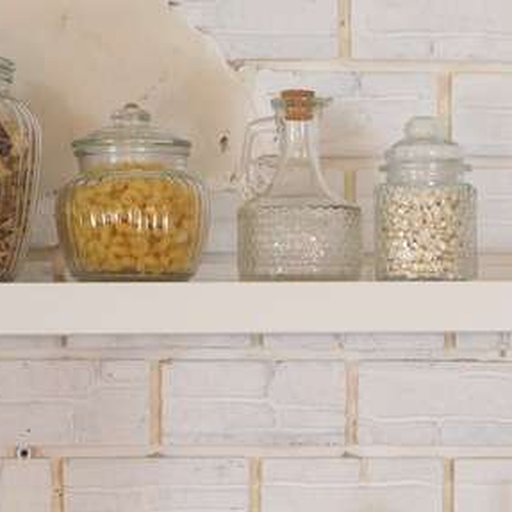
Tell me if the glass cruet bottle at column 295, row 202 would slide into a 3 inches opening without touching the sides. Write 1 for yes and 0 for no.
0
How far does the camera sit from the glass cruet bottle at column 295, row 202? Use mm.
2313
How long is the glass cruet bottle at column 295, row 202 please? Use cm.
18.9
